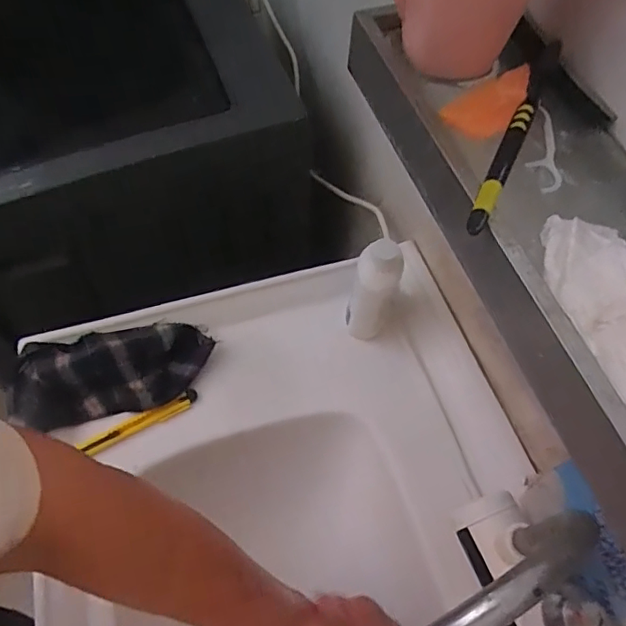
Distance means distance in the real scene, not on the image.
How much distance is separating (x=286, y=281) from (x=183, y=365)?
16.0 centimetres

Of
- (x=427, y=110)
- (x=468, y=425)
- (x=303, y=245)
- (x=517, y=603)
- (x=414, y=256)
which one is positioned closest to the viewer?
(x=517, y=603)

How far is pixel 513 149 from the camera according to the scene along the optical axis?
30.4cm

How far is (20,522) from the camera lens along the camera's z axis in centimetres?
25.2

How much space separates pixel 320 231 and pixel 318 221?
0.85 inches

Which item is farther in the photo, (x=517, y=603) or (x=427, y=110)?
(x=427, y=110)

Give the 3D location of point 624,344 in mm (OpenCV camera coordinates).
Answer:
(145, 14, 243)

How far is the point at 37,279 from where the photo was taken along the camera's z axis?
2.167 ft

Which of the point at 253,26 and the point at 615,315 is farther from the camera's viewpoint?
the point at 253,26

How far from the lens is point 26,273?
650mm

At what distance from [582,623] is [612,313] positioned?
234mm

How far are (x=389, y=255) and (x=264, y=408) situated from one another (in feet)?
0.716

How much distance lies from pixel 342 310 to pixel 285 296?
72 millimetres

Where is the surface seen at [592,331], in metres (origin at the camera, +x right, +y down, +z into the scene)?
(0.132, 0.009, 0.247)

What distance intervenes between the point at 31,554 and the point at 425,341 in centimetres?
46.8

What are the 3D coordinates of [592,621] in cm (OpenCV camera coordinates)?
(18.5, 20.4, 34.6)

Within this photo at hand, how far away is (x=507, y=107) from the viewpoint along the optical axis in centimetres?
31.9

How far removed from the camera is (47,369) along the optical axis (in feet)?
1.759

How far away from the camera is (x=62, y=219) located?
633 mm

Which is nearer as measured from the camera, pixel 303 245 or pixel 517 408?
pixel 517 408

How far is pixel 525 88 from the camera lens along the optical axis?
326mm

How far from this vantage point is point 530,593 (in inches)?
9.66

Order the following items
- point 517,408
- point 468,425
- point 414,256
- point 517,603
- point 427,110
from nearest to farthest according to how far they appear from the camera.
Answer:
point 517,603, point 427,110, point 517,408, point 468,425, point 414,256
